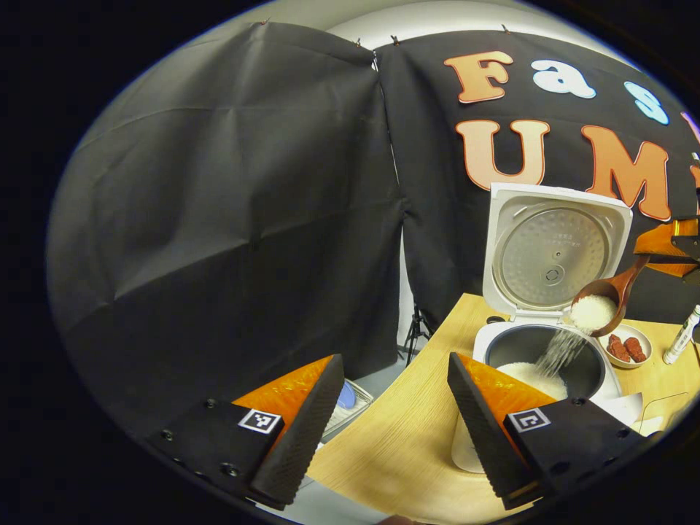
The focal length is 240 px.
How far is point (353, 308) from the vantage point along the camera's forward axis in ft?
2.790

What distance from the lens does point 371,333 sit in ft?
3.450

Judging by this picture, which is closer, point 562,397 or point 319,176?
point 562,397

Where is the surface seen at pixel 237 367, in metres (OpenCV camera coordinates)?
(-0.313, 0.306, 0.510)

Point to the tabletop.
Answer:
[400,445]

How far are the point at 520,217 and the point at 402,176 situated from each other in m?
0.756

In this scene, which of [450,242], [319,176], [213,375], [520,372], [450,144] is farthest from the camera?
[450,242]

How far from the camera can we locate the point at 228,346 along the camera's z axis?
1.617 ft

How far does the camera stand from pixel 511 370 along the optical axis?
0.317 metres

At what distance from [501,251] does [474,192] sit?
0.603 meters

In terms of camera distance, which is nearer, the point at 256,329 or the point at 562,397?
the point at 562,397

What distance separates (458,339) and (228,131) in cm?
83.4

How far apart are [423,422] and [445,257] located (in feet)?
2.671

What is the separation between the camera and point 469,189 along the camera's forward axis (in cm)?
78.1

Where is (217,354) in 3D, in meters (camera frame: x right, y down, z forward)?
(-0.339, 0.246, 0.470)

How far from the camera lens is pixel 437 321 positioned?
110.0 centimetres

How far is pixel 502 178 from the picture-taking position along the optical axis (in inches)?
25.20

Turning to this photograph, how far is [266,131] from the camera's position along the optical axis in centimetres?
48.7
